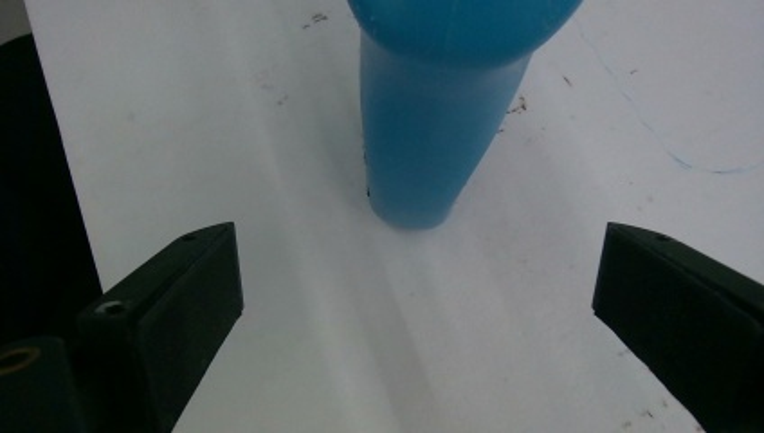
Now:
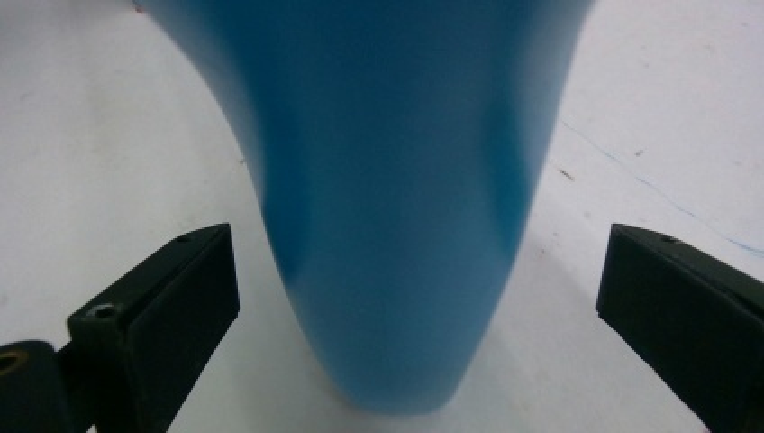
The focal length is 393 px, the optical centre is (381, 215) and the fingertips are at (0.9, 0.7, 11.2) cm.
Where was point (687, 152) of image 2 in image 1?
[672, 77]
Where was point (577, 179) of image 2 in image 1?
[575, 86]
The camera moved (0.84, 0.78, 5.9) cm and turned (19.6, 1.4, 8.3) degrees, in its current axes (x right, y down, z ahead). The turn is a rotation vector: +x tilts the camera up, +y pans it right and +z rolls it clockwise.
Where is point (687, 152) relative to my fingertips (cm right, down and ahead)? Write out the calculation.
Same point in image 1: (672, 77)
Lens distortion: small
Without the rotation = (672, 77) rotated by (-19.6, -1.4, -8.3) degrees = (626, 182)
Shift in x = 626 - 687 = -61 px
Pixels from centre = 626 - 381 = 245 px
Depth = (focal length * move right - pixels from centre * move ahead) / shift = (393 * 0.84 - 245 * 5.9) / (-61) = (330.12 - 1445.5) / (-61) = -1115.38 / (-61) = 18.3 cm
Right of the camera: about 14.4 cm
Down from the camera: about -3.0 cm
Offset = (right, down, depth) - fingertips = (14.4, -3.0, 18.3) - (0.9, 0.7, 11.2) = (13.5, -3.7, 7.1) cm
Would the fingertips close on that exact spot? no
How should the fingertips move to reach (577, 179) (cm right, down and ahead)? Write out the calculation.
Same point in image 1: (575, 86)
Lens distortion: small
Without the rotation = (575, 86) rotated by (-19.6, -1.4, -8.3) degrees = (542, 201)
Shift in x = 542 - 577 = -35 px
Pixels from centre = 542 - 381 = 161 px
Depth = (focal length * move right - pixels from centre * move ahead) / shift = (393 * 0.84 - 161 * 5.9) / (-35) = (330.12 - 949.9) / (-35) = -619.78 / (-35) = 17.7 cm
Right of the camera = (x - centre x) * depth / focal length = (577 - 381) * 17.7 / 393 = 8.8 cm
Down from the camera = (y - centre y) * depth / focal length = (179 - 215) * 17.7 / 393 = -1.6 cm
Offset = (right, down, depth) - fingertips = (8.8, -1.6, 17.7) - (0.9, 0.7, 11.2) = (7.9, -2.3, 6.5) cm
Would the fingertips close on that exact spot? no
